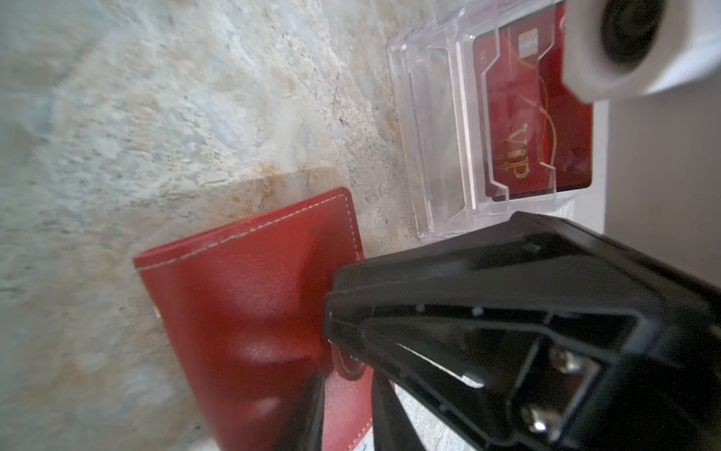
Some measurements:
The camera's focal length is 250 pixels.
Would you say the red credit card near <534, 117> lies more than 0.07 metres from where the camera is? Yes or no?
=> yes
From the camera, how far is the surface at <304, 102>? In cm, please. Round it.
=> roughly 10 centimetres
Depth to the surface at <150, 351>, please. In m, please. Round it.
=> roughly 0.08 metres
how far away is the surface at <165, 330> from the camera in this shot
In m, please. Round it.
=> roughly 0.08 metres
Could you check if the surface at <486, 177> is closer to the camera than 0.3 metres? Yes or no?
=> yes
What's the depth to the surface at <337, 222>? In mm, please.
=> roughly 113 millimetres
